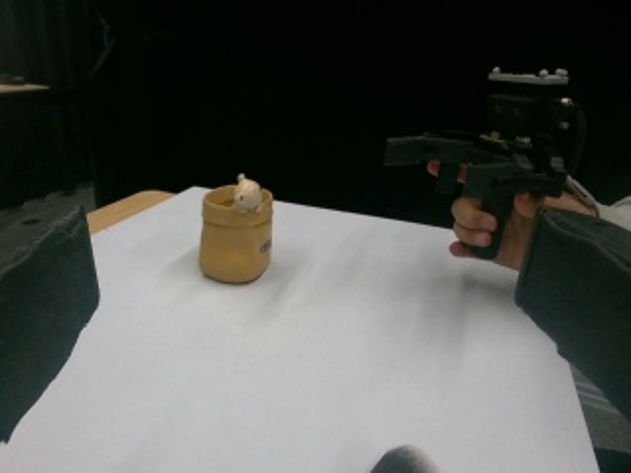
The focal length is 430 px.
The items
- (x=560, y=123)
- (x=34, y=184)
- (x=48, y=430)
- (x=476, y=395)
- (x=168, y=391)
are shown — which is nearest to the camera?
(x=48, y=430)

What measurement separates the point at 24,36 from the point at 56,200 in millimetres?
888

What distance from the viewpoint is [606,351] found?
2.86 inches

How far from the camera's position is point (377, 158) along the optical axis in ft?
2.845

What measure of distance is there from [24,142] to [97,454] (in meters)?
2.485

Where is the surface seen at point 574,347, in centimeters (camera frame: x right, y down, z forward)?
(4.5, 1.9, 7.8)

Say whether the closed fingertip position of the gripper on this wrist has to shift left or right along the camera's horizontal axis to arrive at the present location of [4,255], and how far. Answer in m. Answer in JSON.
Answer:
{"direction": "left", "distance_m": 0.043}

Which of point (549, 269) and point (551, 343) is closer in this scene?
point (549, 269)

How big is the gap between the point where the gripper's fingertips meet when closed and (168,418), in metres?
0.211

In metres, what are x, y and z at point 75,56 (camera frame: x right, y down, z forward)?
(-1.383, -1.043, 2.338)

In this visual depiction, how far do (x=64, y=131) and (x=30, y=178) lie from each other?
355mm

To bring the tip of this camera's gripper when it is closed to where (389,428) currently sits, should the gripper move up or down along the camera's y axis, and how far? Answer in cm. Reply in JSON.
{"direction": "down", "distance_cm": 11.9}

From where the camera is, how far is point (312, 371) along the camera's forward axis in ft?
1.041

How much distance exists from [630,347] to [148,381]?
290mm

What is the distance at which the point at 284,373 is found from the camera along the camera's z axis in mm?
312

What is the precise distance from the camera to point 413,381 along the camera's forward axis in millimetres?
317

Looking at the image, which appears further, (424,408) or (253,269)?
(253,269)

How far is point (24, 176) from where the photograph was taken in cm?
218.8

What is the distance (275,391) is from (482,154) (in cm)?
26.0

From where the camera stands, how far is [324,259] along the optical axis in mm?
492

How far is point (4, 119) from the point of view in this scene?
2.027m

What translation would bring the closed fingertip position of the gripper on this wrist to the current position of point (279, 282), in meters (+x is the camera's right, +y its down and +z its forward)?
(-0.037, 0.045, 0.321)

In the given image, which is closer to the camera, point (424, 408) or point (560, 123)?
point (424, 408)

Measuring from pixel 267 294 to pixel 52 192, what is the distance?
2.492 meters

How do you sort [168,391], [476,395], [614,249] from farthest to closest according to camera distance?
1. [476,395]
2. [168,391]
3. [614,249]

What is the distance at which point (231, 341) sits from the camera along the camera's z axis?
1.112ft

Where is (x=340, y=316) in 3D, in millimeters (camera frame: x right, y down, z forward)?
(21, 72, 388)
